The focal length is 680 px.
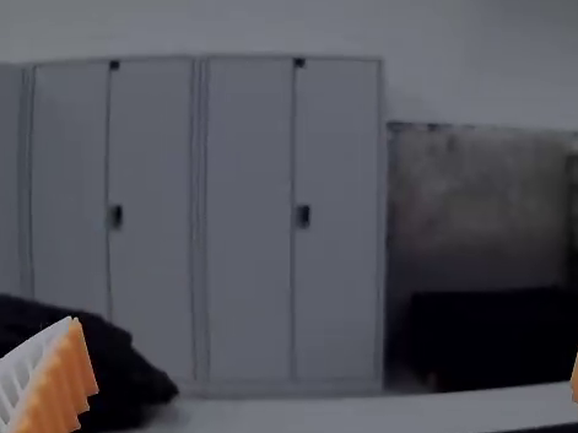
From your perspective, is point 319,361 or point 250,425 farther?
point 319,361

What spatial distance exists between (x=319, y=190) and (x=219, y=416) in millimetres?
2597

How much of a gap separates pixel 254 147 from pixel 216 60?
1.699ft

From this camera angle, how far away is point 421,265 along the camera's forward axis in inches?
159.15

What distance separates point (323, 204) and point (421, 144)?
83.0 centimetres

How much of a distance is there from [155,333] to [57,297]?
595mm

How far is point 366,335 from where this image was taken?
365.1 cm

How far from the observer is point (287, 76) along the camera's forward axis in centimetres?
355.7

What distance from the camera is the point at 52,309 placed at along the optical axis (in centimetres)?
104.2

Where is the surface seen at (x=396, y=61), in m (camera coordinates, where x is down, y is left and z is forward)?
(-0.928, -0.637, 3.928)

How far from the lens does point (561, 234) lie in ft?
13.477

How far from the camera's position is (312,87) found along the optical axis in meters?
3.569

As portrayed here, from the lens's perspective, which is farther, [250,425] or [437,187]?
[437,187]

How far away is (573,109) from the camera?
159.81 inches

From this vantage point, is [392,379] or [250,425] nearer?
[250,425]

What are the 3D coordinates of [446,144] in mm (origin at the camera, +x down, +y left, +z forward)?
(-443, -952, 4026)

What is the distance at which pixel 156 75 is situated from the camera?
3.489 metres

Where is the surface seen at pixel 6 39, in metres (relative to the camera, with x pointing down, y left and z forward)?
(-1.076, 1.747, 3.631)

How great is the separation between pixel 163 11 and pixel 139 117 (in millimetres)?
713

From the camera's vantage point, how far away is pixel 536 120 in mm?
4039

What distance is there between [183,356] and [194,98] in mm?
1385
